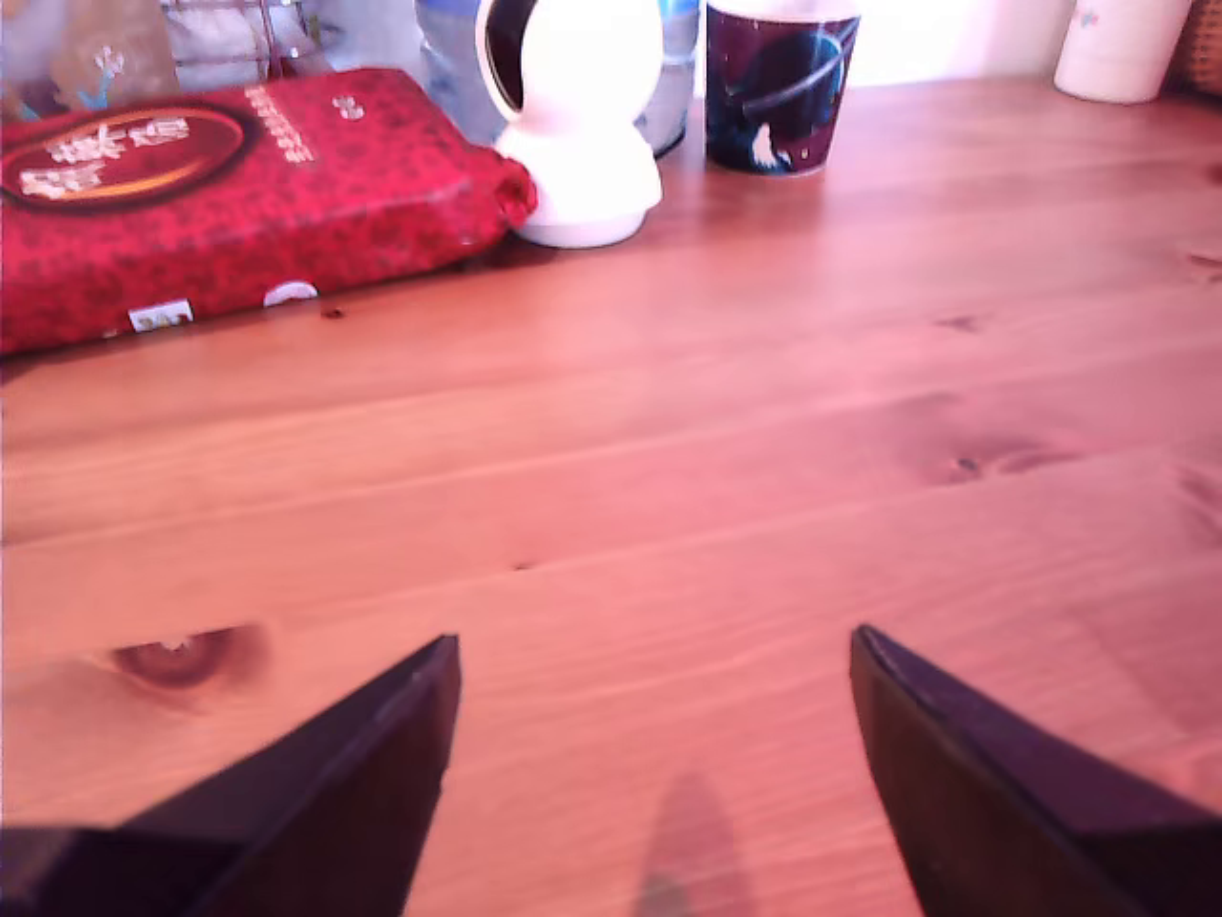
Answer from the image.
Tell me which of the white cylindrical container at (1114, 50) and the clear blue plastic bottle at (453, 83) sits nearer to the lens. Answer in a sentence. The clear blue plastic bottle is in front.
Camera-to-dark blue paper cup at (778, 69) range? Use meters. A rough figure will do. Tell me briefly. 0.44 metres.
